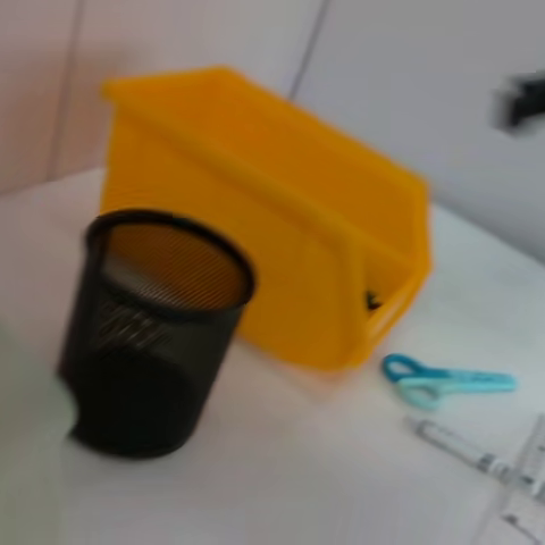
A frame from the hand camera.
Operator: Could a parallel gripper set to 10cm close around the holder?
[a] No [b] Yes
Robot: b
Operator: Report the longest visible dimension of the holder.
[a] 26.1cm [b] 12.3cm
Robot: b
Operator: How far off is the holder from whoever took this picture?
[a] 81.0cm [b] 30.3cm [c] 49.6cm [d] 18.6cm
Robot: b
